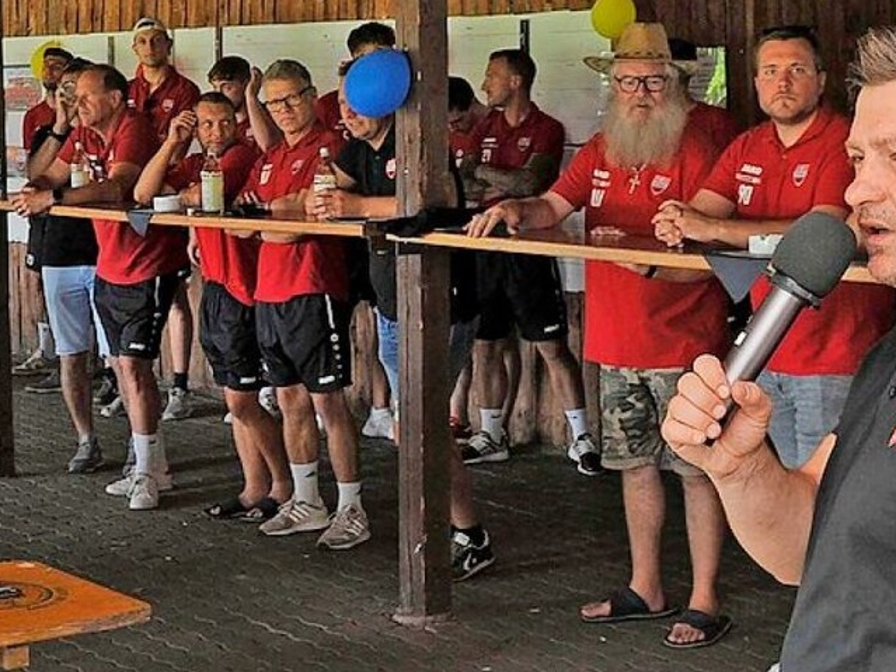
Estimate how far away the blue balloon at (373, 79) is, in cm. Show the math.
Edge pixels: (342, 84), (412, 84)
Real size ~ 22.0 cm
Size in pixels = 412 - 342 = 70 px
Focal length ~ 2050 px
Distance = focal length * real size / size in pixels = 2050 * 22.0 / 70 = 644.3 cm
